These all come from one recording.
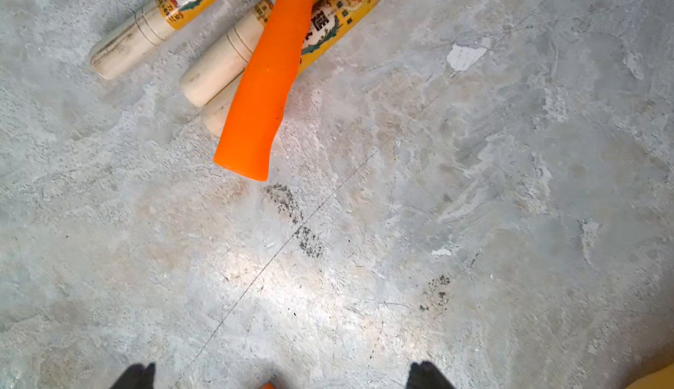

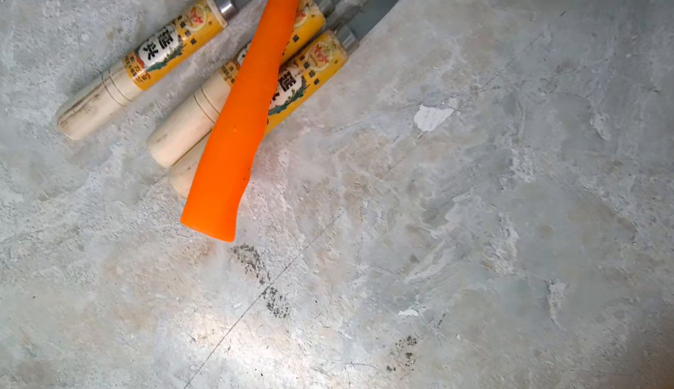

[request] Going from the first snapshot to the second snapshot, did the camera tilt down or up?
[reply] up
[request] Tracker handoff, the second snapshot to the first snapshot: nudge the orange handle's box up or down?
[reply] up
